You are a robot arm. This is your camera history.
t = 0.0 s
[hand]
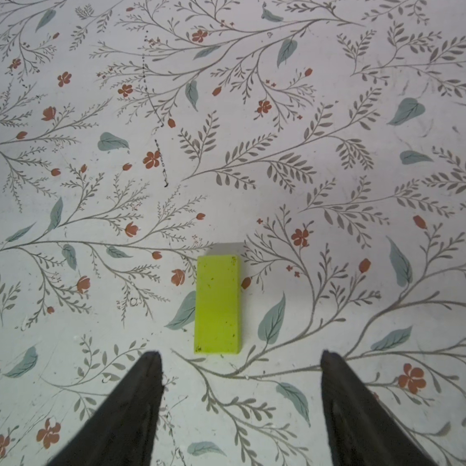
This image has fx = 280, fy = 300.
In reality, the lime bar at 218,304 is 3 cm wide.
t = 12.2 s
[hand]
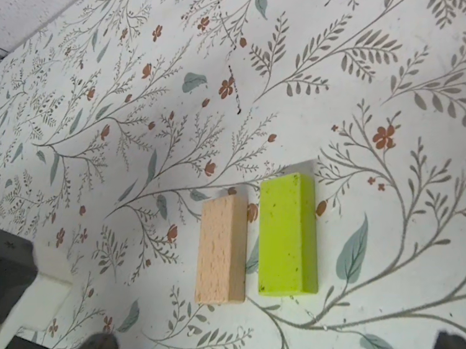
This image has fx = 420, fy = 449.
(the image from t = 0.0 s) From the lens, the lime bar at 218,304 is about 19 cm away.
